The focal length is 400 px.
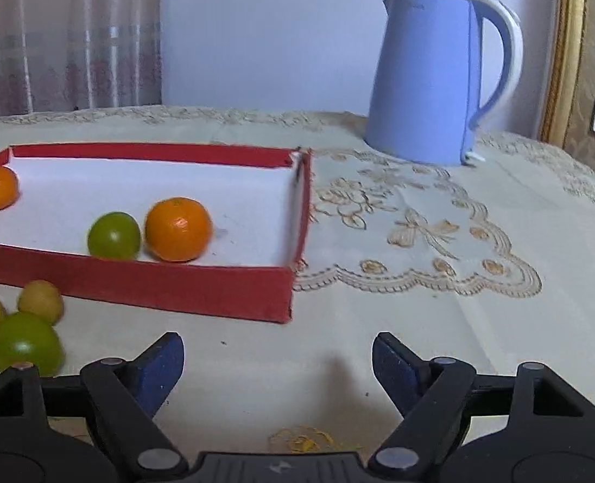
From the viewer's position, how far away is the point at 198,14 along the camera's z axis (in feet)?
3.736

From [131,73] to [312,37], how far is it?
2.083 ft

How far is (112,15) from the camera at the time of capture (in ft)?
3.478

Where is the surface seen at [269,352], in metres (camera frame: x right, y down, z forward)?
(-0.013, 0.053, 0.191)

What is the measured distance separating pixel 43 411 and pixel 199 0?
1.350 metres

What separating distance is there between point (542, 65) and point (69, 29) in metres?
1.288

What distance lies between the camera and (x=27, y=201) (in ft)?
0.996

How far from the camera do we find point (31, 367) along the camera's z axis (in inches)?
3.04

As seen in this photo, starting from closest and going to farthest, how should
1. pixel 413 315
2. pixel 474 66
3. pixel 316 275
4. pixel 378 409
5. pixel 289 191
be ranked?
1. pixel 378 409
2. pixel 413 315
3. pixel 316 275
4. pixel 289 191
5. pixel 474 66

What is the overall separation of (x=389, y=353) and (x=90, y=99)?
130.2 centimetres

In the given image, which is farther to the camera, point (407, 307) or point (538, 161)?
point (538, 161)

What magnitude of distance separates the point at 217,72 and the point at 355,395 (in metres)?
1.231

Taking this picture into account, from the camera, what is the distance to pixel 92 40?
3.417 ft

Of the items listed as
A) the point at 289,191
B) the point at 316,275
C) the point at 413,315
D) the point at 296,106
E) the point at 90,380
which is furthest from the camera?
the point at 296,106

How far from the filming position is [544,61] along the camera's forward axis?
2.636ft

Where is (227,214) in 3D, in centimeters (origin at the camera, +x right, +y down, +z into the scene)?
(-5.3, -2.0, 31.0)

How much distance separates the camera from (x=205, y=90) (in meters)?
1.250

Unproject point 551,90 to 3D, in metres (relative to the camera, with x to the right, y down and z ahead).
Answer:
(0.578, -0.339, 0.746)

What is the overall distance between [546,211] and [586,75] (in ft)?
1.945

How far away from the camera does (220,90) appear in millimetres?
1228

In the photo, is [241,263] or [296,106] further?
[296,106]

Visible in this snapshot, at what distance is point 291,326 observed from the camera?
0.210 m

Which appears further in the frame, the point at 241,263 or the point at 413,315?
the point at 241,263
